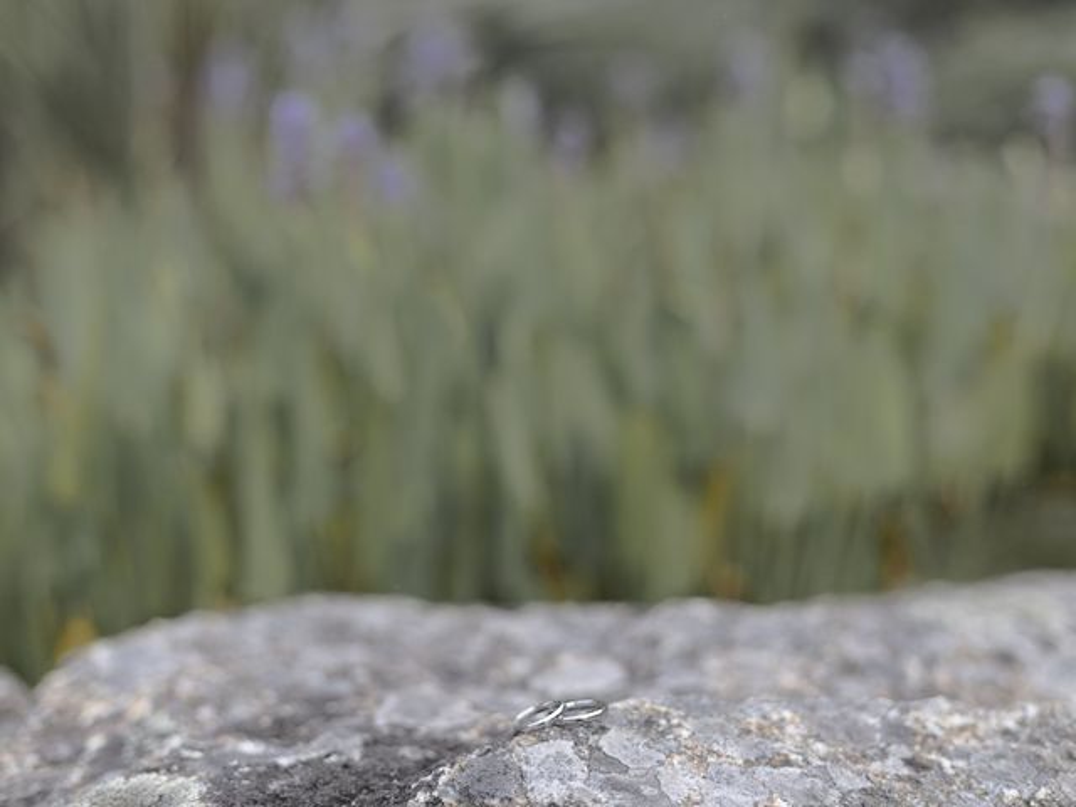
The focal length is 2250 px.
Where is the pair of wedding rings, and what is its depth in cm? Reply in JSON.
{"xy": [559, 713], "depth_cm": 96.1}
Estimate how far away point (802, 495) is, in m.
1.43
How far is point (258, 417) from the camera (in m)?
1.43
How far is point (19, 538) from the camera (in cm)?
138.0
